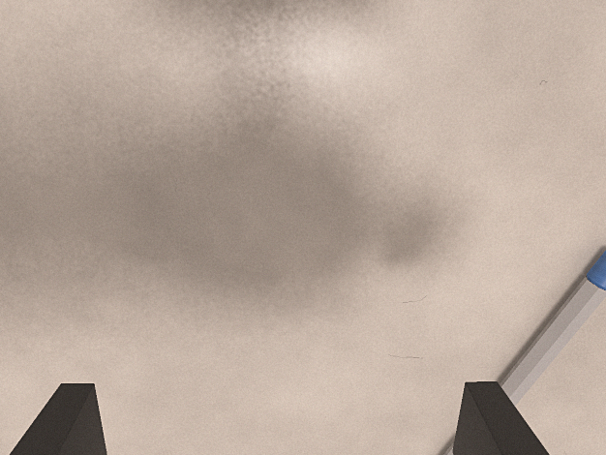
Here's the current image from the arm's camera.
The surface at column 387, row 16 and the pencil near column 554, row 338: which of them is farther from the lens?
pencil near column 554, row 338
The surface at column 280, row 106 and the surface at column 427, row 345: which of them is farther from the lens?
surface at column 427, row 345
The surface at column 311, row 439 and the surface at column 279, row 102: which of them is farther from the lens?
surface at column 311, row 439
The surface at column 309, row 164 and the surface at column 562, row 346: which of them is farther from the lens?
surface at column 562, row 346
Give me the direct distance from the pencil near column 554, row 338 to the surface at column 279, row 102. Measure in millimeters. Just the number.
128
